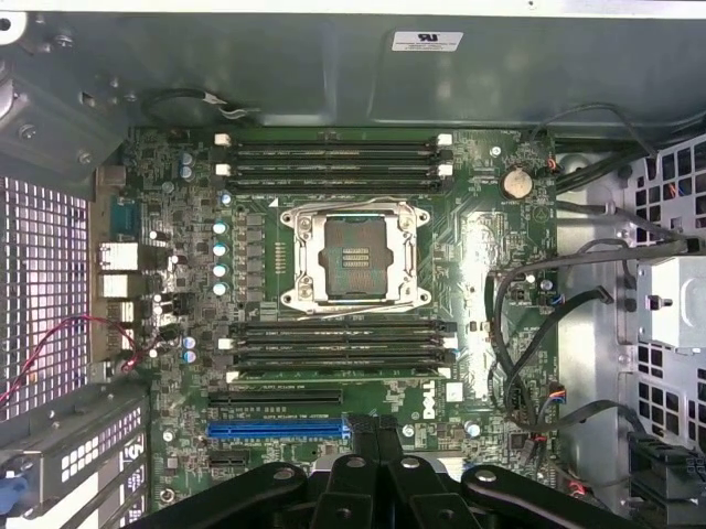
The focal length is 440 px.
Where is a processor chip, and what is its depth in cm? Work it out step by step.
Pixel: (354, 248)
Opposite edges: (294, 259), (416, 257)
Span in pixels = √((416 − 294)² + (259 − 257)²) = 122 px
True span ≈ 8.4 cm
Distance from the camera = focal length × true span ÷ span in pixels = 440 × 8.4 ÷ 122 = 30.3 cm
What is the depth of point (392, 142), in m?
0.301
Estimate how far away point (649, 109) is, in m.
0.270
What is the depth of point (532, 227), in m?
0.307
